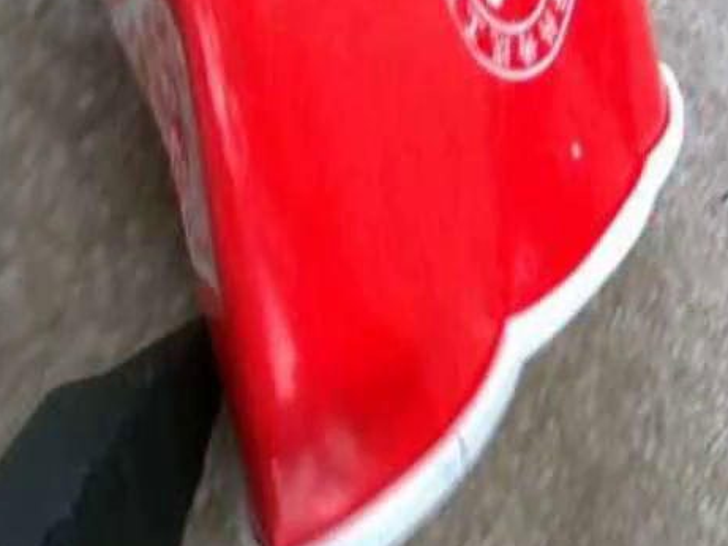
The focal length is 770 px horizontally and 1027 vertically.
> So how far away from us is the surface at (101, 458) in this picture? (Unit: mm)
91 millimeters
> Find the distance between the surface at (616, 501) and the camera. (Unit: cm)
15.5 centimeters
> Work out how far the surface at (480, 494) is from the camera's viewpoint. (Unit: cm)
13.8 centimeters
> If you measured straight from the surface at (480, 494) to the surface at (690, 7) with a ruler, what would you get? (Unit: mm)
147 millimeters
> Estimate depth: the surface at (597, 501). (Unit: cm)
15.3 centimeters
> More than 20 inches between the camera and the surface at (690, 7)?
Nope
